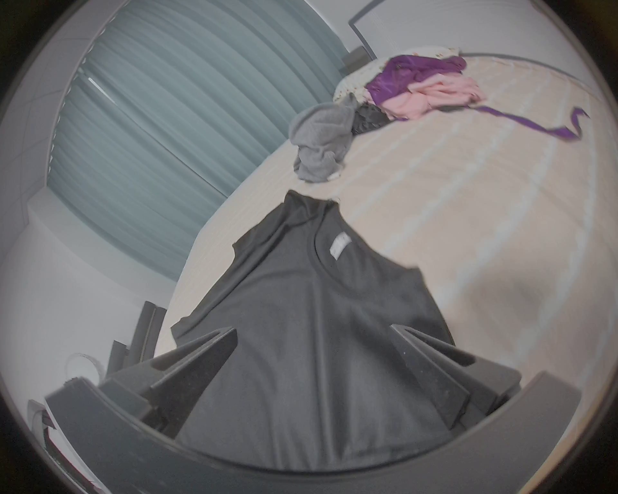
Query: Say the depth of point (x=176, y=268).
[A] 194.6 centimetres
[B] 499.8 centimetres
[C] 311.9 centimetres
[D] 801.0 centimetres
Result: A
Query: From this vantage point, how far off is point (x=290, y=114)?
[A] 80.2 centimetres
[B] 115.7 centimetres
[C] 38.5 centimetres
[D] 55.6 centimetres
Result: B
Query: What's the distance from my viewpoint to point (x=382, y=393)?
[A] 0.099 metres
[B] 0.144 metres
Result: A
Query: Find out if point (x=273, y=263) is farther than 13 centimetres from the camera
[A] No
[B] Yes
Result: B
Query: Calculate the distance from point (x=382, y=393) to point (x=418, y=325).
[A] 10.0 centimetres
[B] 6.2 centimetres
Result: B
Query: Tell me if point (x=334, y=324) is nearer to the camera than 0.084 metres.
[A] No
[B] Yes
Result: A
